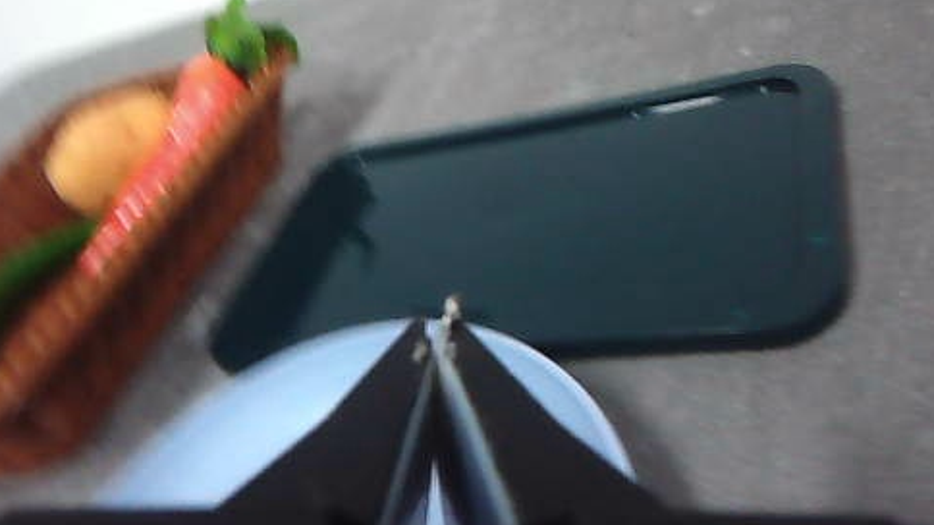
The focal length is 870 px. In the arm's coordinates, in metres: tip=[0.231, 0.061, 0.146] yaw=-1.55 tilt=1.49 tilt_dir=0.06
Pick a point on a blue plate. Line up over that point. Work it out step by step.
Blue plate: pixel (249, 437)
Spot straight below the gripper: below the image
Error right in the image ≈ -0.121 m
Error up in the image ≈ 0.150 m
Image right, in the arm's axes = (cos(yaw), sin(yaw)) = (cos(-1.55), sin(-1.55)) = (0.021, -1.000)
Image up, in the arm's axes = (-sin(yaw), cos(yaw)) = (1.000, 0.021)
Move = error right × image right + error up × image up = -0.121 × (0.021, -1.000) + 0.150 × (1.000, 0.021) = (0.147, 0.124) m
New position = tip + move = (0.231, 0.061) + (0.147, 0.124) = (0.378, 0.185) m
Distance to move = √(0.147² + 0.124²) = 0.192 m
Lined up before the move (within 0.02 m)? 0.192 ≥ 0.02, so no
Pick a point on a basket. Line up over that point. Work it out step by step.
Basket: pixel (18, 429)
Spot straight below the gripper: below the image
Error right in the image ≈ -0.207 m
Error up in the image ≈ 0.159 m
Image right, in the arm's axes = (cos(yaw), sin(yaw)) = (cos(-1.55), sin(-1.55)) = (0.021, -1.000)
Image up, in the arm's axes = (-sin(yaw), cos(yaw)) = (1.000, 0.021)
Move = error right × image right + error up × image up = -0.207 × (0.021, -1.000) + 0.159 × (1.000, 0.021) = (0.155, 0.210) m
New position = tip + move = (0.231, 0.061) + (0.155, 0.210) = (0.386, 0.271) m
Distance to move = √(0.155² + 0.210²) = 0.261 m
Lined up before the move (within 0.02 m)? 0.261 ≥ 0.02, so no
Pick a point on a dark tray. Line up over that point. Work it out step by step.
Dark tray: pixel (576, 215)
Spot straight below the gripper: below the image
Error right in the image ≈ 0.019 m
Error up in the image ≈ 0.221 m
Image right, in the arm's axes = (cos(yaw), sin(yaw)) = (cos(-1.55), sin(-1.55)) = (0.021, -1.000)
Image up, in the arm's axes = (-sin(yaw), cos(yaw)) = (1.000, 0.021)
Move = error right × image right + error up × image up = 0.019 × (0.021, -1.000) + 0.221 × (1.000, 0.021) = (0.221, -0.014) m
New position = tip + move = (0.231, 0.061) + (0.221, -0.014) = (0.452, 0.047) m
Distance to move = √(0.221² + (-0.014)²) = 0.221 m
Lined up before the move (within 0.02 m)? 0.221 ≥ 0.02, so no
